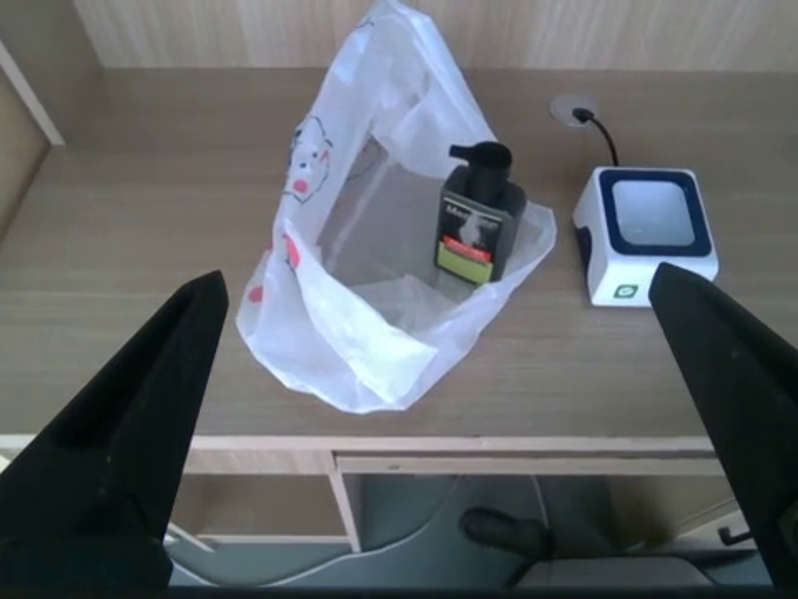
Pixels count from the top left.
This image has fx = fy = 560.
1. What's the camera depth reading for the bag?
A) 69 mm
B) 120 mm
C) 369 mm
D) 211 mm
C
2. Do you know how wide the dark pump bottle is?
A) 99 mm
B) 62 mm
B
